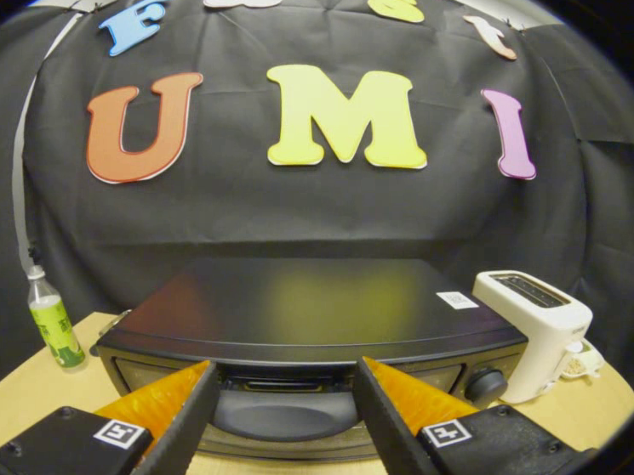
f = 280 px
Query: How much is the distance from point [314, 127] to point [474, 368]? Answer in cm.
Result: 55.3 centimetres
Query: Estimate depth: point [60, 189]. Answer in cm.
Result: 46.3 centimetres
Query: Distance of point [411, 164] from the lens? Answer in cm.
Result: 56.4 centimetres
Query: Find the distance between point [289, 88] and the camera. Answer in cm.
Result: 54.3 centimetres
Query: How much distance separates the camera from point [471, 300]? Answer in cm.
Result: 23.1 centimetres
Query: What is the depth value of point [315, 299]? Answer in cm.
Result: 23.5 centimetres
